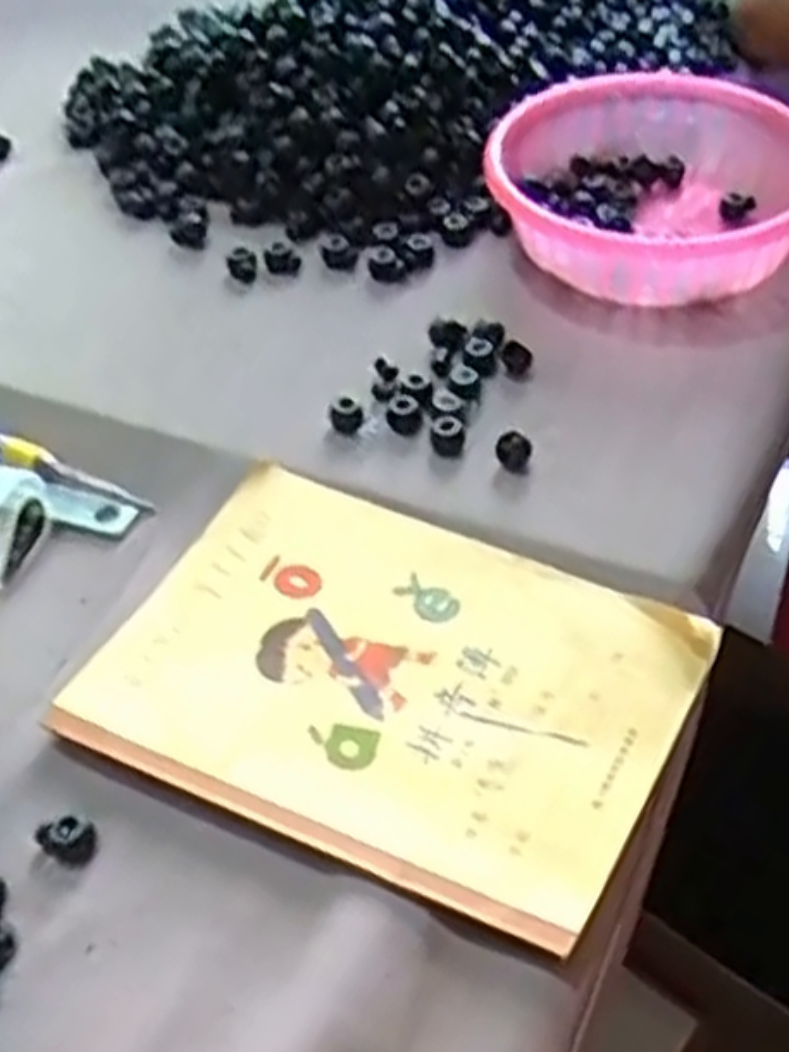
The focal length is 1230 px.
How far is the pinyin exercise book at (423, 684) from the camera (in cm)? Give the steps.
Edge pixels: (145, 597), (639, 822)
True size ≈ 19.9 cm
Size in pixels = √((639 - 145)² + (822 - 597)²) = 543 px
Distance from the camera = focal length · true size / size in pixels = 1230 · 19.9 / 543 = 45.1 cm
